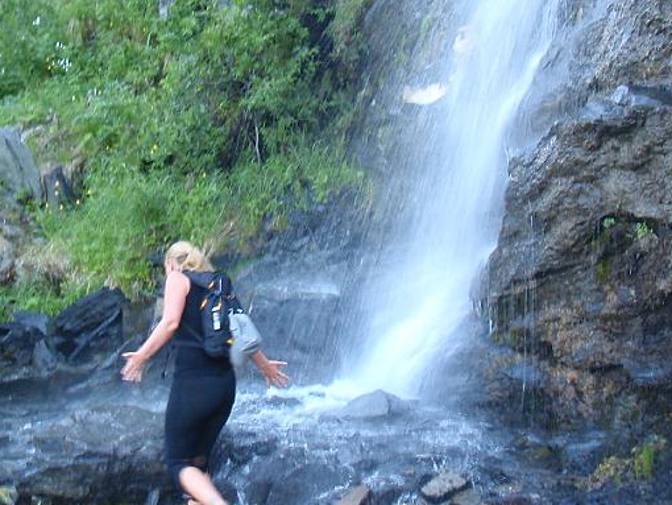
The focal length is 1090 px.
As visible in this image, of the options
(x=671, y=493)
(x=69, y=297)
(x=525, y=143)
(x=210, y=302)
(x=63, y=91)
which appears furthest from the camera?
(x=63, y=91)

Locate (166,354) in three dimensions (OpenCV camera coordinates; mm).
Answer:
(-1591, 948, 10222)

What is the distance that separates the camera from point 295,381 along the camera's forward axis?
31.2 feet

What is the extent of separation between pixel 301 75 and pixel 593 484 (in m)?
6.76

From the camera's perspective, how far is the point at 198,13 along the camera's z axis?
502 inches

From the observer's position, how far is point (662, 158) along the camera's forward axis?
7631 mm

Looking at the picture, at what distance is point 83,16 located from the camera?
15.7 m

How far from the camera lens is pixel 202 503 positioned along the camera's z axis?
5877mm

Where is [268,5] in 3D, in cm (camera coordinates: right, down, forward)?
(-78, -286, 1245)

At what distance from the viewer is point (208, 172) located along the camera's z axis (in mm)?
12273

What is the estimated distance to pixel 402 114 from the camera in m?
11.5

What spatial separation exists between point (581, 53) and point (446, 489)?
3.60 metres

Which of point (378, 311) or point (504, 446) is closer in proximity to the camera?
point (504, 446)

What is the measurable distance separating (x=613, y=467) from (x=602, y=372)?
2.66 ft

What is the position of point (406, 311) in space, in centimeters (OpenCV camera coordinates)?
(61, 51, 967)

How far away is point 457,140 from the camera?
10.3 m

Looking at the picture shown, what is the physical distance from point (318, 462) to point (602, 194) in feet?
9.00

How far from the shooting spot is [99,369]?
33.6 ft

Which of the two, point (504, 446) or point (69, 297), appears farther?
point (69, 297)

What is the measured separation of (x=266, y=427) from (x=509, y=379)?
5.97ft

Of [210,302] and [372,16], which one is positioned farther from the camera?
[372,16]

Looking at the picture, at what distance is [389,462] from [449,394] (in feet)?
3.84

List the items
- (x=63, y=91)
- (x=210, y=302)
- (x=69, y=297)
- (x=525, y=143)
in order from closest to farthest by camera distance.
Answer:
(x=210, y=302) → (x=525, y=143) → (x=69, y=297) → (x=63, y=91)
